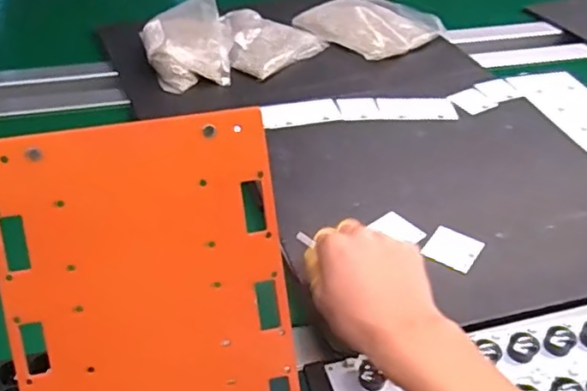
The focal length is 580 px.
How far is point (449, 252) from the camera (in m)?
0.55
